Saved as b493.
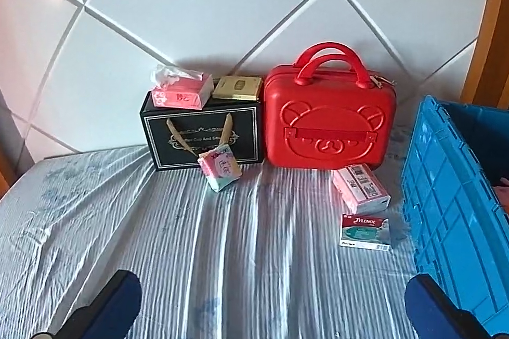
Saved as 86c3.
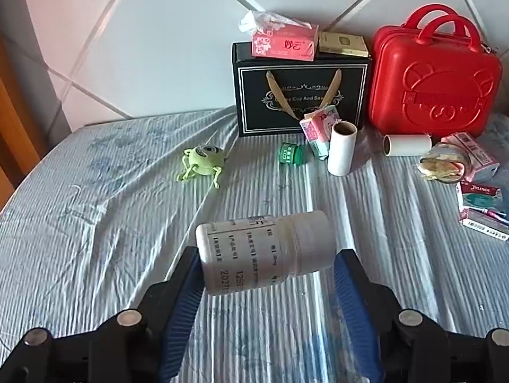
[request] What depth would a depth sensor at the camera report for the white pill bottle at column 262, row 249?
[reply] I'd estimate 4.4 inches.
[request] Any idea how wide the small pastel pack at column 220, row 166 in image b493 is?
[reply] 3.3 inches or so.
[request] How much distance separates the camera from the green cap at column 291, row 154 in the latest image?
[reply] It's roughly 24.7 inches from the lens.
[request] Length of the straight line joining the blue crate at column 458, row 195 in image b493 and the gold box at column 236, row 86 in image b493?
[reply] I get 21.4 inches.
